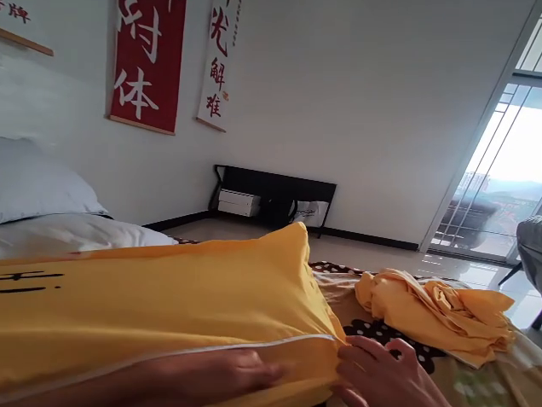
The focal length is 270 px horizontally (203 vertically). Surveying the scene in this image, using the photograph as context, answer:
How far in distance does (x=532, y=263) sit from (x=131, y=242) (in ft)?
6.665

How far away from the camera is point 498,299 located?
1.846 feet

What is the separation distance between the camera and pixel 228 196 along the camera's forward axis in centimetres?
274.8

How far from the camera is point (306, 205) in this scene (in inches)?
100.22

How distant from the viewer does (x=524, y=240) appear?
1.322 metres

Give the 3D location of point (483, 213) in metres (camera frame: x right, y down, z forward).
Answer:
(2.357, 0.127, 2.666)

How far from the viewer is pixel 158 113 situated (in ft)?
5.964

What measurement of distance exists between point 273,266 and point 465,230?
10.888 feet

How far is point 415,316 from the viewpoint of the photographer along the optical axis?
54.2 centimetres

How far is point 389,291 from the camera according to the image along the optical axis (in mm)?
604

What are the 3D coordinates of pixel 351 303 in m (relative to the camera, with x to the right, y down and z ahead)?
(0.228, 0.376, 0.686)

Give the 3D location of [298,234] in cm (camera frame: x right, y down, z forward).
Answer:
(5.4, 8.1, 50.3)

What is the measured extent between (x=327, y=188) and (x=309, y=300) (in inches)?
88.11

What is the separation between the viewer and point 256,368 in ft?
0.738

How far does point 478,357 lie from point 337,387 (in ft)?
1.526

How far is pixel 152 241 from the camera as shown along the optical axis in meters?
0.953
